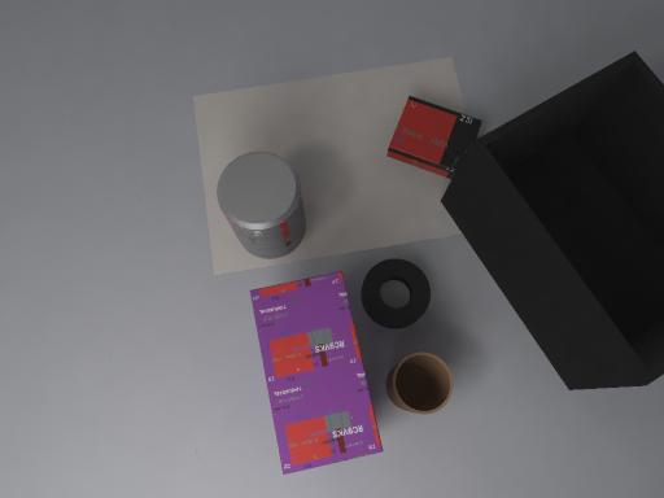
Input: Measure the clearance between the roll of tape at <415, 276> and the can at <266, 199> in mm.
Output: 77
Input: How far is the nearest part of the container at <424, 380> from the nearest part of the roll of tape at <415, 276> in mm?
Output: 33
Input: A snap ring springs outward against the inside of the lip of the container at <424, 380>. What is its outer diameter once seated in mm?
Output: 46
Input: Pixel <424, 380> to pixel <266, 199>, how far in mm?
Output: 235
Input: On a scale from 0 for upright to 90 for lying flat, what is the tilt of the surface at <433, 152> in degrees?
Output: 90
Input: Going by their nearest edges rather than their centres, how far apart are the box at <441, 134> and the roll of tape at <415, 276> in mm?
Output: 108
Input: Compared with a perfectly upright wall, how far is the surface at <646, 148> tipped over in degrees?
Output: 0
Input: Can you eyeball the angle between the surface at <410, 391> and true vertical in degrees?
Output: 90
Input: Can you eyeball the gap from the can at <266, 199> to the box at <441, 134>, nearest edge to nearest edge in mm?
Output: 111
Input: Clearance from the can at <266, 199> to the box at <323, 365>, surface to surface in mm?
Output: 65
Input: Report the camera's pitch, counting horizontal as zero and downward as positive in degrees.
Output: 75
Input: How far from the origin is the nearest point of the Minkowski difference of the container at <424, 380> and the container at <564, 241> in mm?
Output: 107
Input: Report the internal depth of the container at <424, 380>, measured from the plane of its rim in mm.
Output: 79
